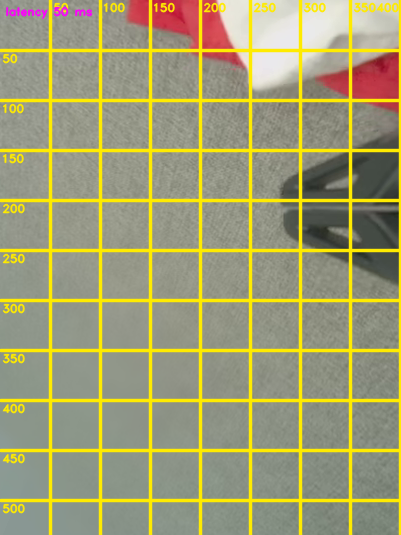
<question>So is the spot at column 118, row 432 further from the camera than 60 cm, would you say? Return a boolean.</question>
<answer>false</answer>
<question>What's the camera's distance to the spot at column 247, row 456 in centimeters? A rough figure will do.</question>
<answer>about 23 cm</answer>
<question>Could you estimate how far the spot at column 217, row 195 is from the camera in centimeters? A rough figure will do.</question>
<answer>about 18 cm</answer>
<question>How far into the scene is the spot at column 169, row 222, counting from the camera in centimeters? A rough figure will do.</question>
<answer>about 20 cm</answer>
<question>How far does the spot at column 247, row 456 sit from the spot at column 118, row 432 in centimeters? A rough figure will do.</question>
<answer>about 10 cm</answer>
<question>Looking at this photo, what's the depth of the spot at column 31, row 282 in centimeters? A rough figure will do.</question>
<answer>about 31 cm</answer>
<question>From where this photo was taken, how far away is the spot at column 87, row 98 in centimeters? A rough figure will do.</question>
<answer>about 20 cm</answer>
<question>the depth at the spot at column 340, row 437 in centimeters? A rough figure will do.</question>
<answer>about 19 cm</answer>
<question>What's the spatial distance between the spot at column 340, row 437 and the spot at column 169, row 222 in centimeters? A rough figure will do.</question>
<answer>about 11 cm</answer>
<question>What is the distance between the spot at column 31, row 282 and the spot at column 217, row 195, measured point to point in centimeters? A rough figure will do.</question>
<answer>about 17 cm</answer>
